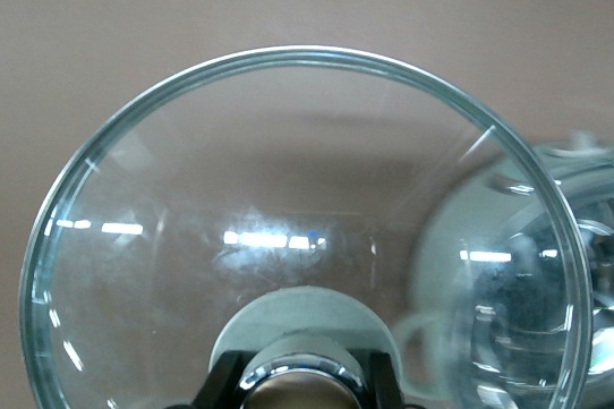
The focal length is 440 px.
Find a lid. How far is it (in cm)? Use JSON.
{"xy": [272, 170], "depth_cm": 35.3}
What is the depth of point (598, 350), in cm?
37.7
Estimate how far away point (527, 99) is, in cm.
38.5
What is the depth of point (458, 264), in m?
0.263
